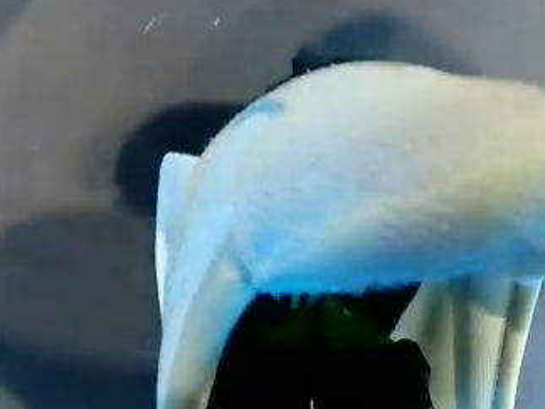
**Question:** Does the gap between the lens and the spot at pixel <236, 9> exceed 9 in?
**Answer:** nope

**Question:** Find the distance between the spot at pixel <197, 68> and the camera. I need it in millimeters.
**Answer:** around 125 mm

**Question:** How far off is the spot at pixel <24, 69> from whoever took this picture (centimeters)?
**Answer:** around 10.8 cm

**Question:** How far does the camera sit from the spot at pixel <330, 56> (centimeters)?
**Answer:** around 13.6 cm

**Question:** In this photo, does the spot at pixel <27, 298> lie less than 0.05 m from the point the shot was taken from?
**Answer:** nope

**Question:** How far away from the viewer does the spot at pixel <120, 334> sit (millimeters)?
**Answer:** around 123 mm

